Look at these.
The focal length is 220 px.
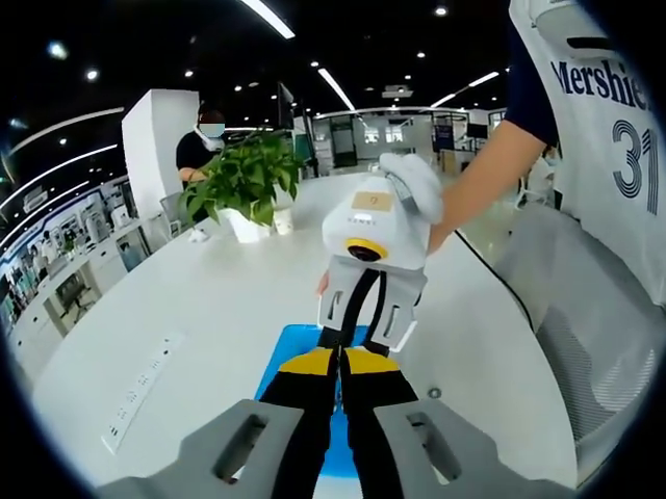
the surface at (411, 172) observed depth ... 12.9 cm
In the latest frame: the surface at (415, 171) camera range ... 12.8 cm
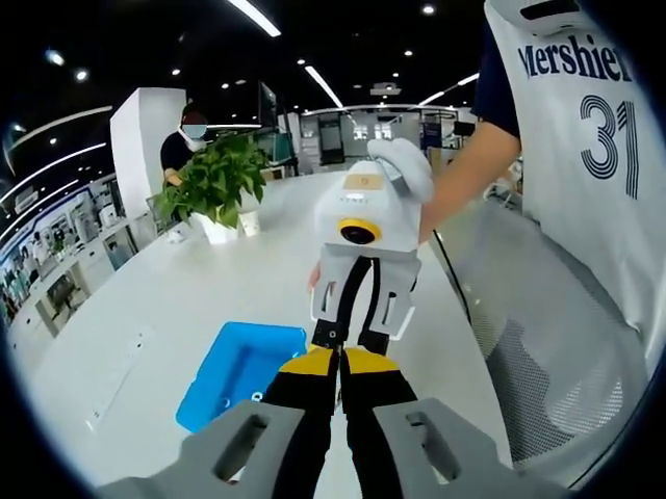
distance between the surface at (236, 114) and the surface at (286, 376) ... 559.6 cm
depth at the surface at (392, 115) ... 474.5 cm
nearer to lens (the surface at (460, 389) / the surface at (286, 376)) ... the surface at (286, 376)
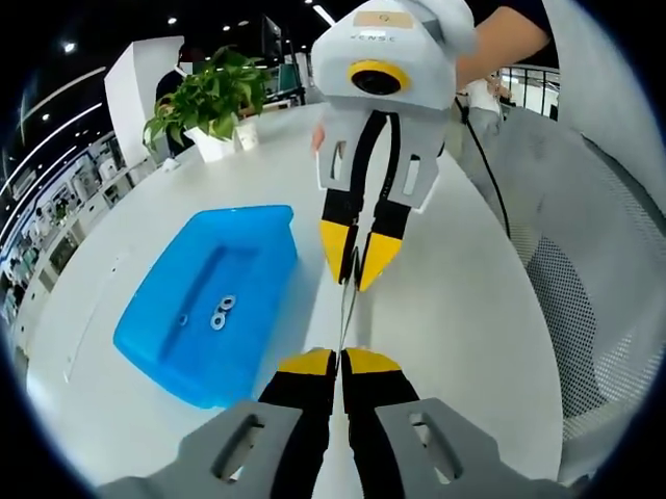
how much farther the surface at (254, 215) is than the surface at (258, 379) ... 6.6 cm
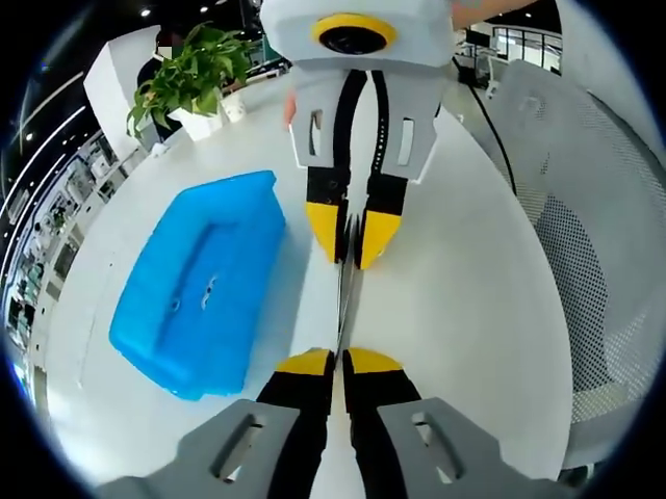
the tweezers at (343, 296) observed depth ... 14.4 cm
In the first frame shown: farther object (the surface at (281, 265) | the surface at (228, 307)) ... the surface at (281, 265)
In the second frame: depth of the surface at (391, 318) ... 15.6 cm
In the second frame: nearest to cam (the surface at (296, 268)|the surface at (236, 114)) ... the surface at (296, 268)
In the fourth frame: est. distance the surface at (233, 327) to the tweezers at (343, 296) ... 7.4 cm
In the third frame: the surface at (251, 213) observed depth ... 19.2 cm
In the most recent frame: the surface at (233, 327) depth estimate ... 11.3 cm
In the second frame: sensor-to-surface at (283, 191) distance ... 124.3 cm
